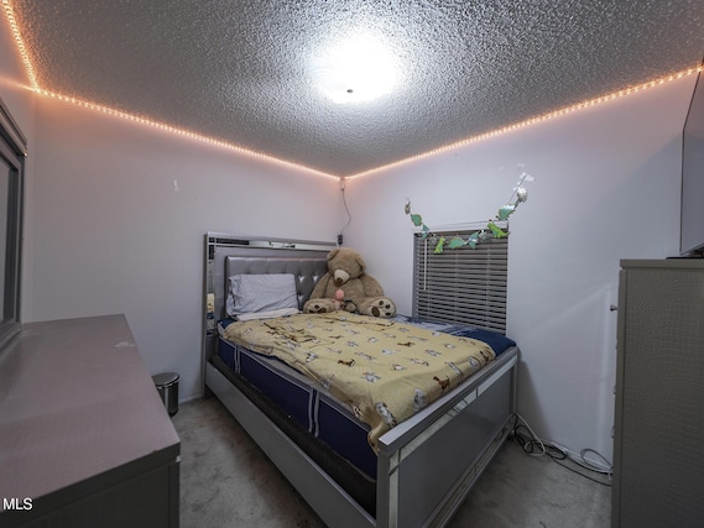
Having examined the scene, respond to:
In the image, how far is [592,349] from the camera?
1.85m

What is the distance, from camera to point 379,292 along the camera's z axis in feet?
9.74

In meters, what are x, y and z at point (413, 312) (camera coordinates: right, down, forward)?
(0.61, 0.49, 2.79)

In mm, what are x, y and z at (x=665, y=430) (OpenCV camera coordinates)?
(1071, 575, 990)

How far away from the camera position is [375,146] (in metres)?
2.56

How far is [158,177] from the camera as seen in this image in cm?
224

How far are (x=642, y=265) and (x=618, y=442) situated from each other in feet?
2.22

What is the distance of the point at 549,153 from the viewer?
2.03 meters

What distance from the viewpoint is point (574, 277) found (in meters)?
1.92

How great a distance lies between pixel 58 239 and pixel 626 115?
12.4 ft

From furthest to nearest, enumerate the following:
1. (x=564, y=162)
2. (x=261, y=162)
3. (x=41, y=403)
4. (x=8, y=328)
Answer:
(x=261, y=162)
(x=564, y=162)
(x=8, y=328)
(x=41, y=403)

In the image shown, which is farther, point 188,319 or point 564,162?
point 188,319

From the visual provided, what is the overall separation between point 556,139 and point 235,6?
6.94 ft

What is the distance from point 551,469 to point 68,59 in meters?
3.67

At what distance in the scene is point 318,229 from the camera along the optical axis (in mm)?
3370

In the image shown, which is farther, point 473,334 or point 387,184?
point 387,184

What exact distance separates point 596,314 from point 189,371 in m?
3.13

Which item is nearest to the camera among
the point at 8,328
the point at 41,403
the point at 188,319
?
the point at 41,403

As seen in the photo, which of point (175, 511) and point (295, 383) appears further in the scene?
point (295, 383)

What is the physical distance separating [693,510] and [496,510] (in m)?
0.79

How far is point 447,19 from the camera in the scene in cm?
121

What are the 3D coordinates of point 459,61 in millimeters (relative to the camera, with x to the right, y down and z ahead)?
(554, -1055, 1460)

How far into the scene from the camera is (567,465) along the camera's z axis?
1.81m
